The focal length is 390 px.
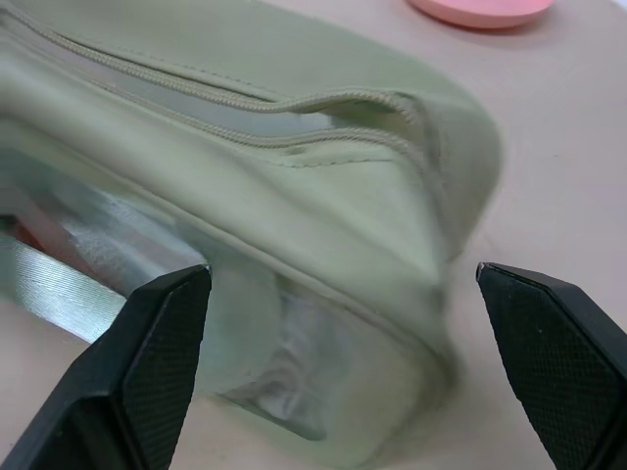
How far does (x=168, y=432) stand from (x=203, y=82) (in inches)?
3.78

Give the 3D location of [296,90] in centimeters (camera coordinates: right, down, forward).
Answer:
(-0.4, -4.3, 11.4)

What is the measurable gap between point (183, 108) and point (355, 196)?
0.198 ft

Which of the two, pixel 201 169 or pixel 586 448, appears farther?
pixel 201 169

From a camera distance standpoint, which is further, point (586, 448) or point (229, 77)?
point (229, 77)

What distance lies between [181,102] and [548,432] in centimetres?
12.1

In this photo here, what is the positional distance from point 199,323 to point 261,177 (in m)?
0.037

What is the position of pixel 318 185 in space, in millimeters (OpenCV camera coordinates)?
(2, -12, 91)

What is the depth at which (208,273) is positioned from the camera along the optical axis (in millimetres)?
98

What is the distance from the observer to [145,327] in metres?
0.066

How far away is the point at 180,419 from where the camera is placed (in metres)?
0.077

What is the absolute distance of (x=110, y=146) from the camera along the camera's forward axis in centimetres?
9.5

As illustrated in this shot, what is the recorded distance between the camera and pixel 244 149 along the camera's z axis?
101 mm

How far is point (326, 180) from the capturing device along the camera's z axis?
0.301 feet

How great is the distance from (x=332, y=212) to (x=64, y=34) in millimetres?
112

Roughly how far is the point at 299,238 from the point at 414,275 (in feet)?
0.099

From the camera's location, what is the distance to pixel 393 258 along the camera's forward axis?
0.095 m

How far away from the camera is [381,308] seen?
0.092 m

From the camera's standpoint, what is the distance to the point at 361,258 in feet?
0.275

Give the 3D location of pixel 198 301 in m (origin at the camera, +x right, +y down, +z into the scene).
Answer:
(-0.026, 0.015, 0.090)
